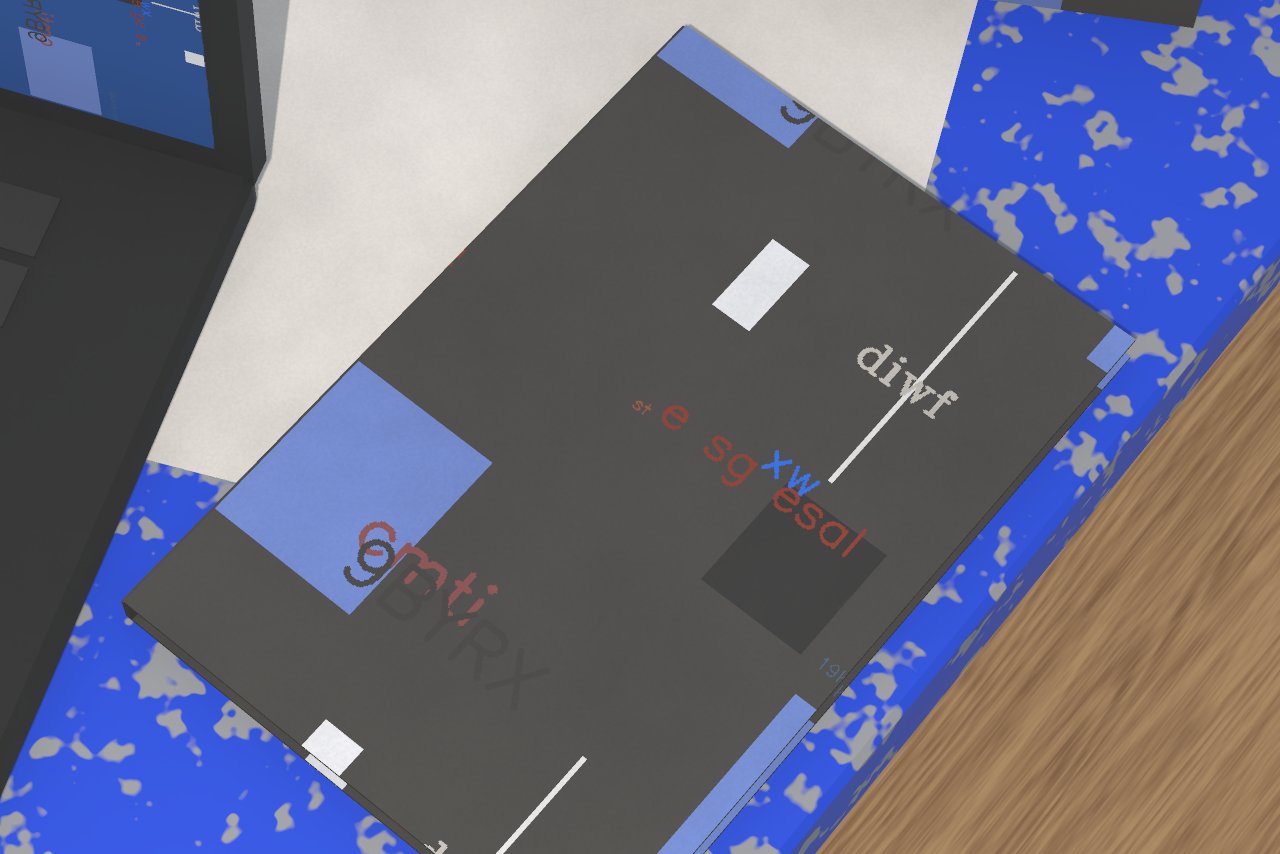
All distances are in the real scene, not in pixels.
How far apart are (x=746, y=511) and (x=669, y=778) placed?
6.5 cm

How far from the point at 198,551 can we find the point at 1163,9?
0.265 meters

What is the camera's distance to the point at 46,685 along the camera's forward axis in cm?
72.4

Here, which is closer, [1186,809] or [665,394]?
[665,394]

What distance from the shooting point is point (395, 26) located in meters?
0.803

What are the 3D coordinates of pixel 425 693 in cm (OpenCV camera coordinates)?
(-4.6, 5.7, 71.7)

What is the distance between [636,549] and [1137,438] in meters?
0.123

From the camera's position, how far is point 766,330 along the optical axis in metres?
0.756

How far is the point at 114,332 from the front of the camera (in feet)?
2.467

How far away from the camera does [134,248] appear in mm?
762

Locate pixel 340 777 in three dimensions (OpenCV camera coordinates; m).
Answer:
(-0.064, 0.075, 0.709)

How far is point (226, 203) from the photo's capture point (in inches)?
30.20

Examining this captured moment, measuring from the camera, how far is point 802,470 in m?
0.741

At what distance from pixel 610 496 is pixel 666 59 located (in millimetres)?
115

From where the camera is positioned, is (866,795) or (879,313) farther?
(866,795)

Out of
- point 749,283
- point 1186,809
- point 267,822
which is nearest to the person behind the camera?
point 267,822

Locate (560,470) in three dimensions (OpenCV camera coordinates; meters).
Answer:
(-0.018, 0.010, 0.740)

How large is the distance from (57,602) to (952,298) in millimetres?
212

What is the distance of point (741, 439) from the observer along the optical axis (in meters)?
0.744

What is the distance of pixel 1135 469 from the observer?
1.532 m

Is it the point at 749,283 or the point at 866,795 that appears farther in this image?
the point at 866,795

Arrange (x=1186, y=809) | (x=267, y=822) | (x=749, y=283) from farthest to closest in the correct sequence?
(x=1186, y=809) > (x=749, y=283) > (x=267, y=822)

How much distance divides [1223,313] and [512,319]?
165 mm
